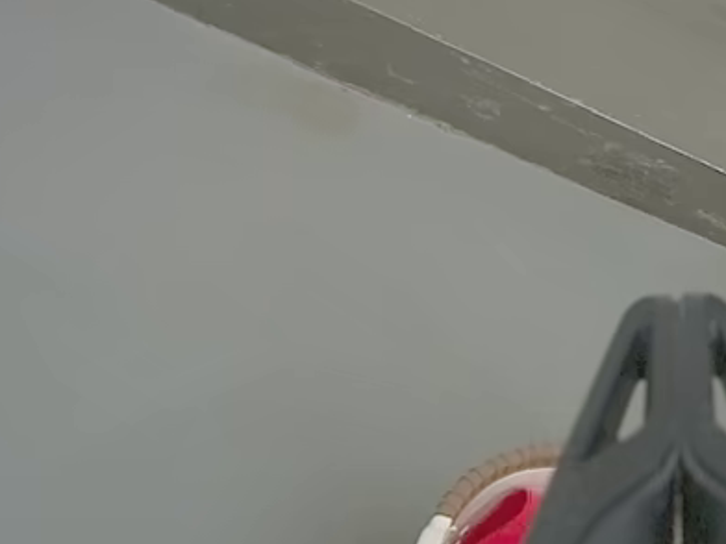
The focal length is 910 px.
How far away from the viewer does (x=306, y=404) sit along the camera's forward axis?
1.913 feet

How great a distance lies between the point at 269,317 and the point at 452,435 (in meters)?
0.137

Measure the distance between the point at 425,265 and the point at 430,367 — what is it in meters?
0.085

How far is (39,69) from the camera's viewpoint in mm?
697

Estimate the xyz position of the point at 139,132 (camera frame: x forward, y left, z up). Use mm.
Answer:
(684, 143, 94)

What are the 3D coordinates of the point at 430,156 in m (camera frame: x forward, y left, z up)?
(0.735, -0.053, 0.091)

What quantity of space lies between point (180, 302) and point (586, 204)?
328 millimetres

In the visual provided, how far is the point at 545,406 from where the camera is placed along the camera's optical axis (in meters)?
0.617

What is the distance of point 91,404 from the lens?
1.832 feet

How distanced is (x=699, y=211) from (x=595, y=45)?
17.0 cm

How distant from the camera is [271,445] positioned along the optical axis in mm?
564

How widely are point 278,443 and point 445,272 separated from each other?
0.177 meters

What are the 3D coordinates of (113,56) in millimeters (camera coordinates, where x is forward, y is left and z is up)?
(719, 168, 152)

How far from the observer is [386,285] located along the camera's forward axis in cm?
65.1

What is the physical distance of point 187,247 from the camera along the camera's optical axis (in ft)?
2.081

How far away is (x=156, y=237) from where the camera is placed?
633 mm

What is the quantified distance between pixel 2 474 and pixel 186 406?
3.68 inches

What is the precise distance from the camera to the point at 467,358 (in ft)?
2.060
